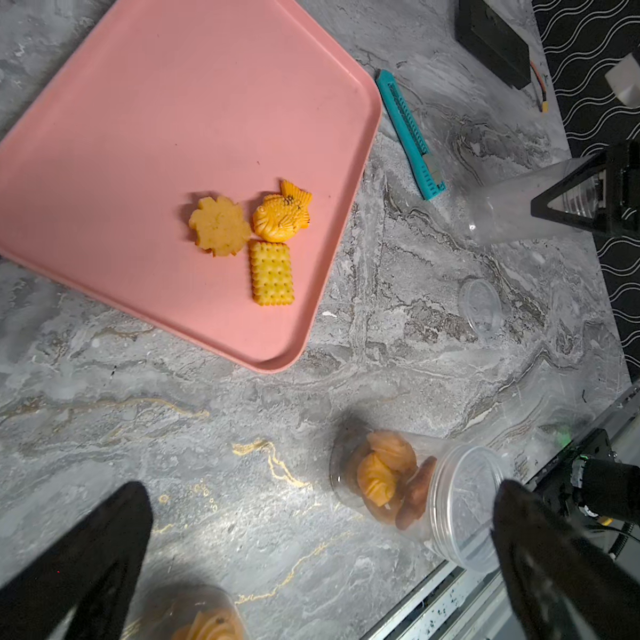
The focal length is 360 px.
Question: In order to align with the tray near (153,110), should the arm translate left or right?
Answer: Left

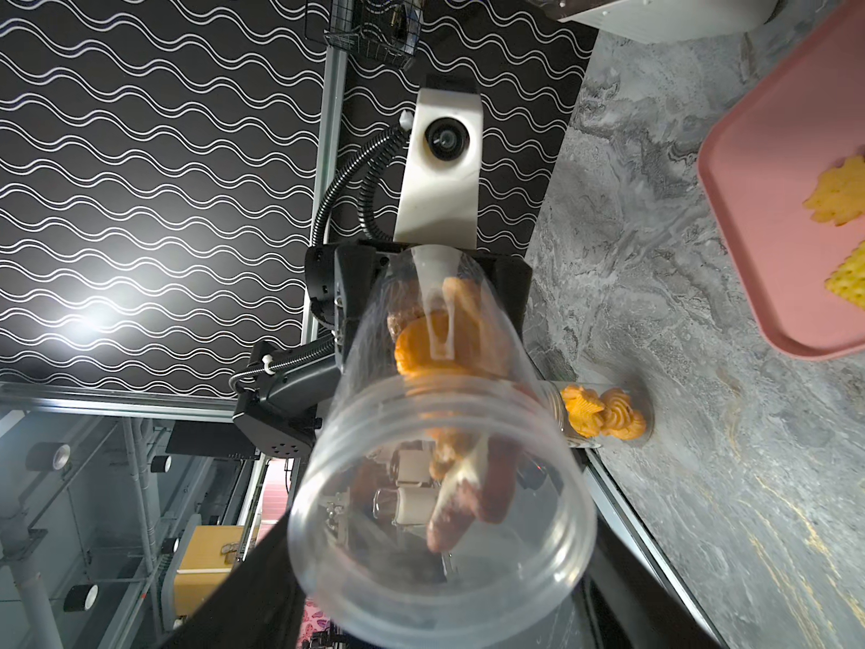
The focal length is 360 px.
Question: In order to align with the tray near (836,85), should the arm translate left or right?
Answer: Right

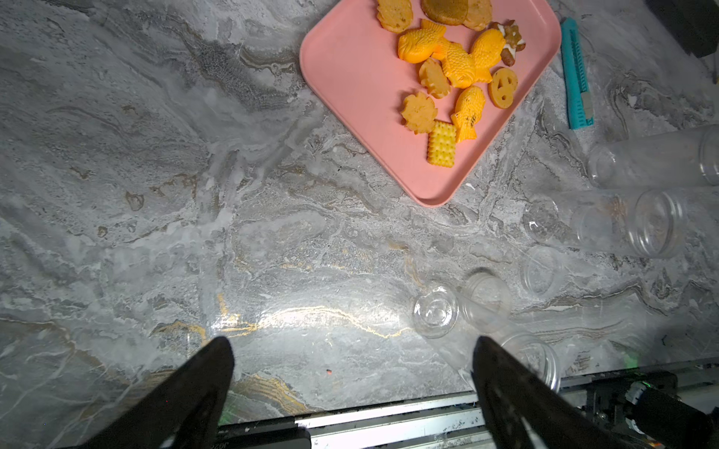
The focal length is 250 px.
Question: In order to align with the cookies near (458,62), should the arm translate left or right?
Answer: Right

